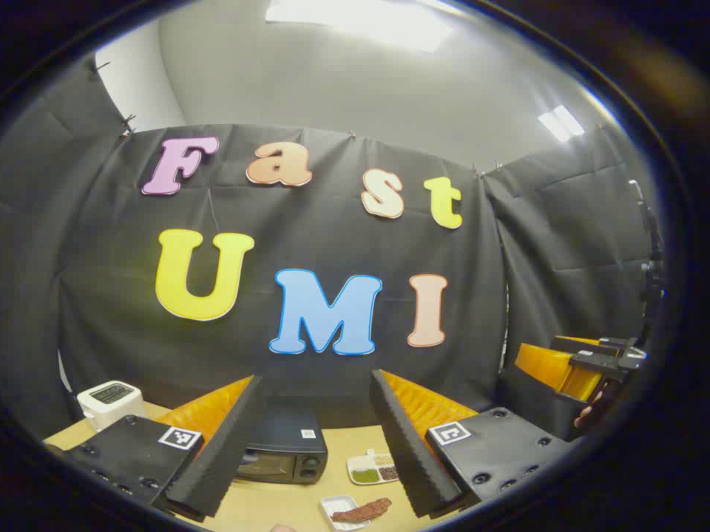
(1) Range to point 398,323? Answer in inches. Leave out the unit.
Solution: 32.8
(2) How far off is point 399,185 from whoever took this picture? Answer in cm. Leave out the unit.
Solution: 92.4
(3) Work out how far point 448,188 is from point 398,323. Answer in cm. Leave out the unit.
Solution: 73.6
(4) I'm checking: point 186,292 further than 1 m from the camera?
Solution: No.
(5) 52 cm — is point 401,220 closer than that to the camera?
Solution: No.
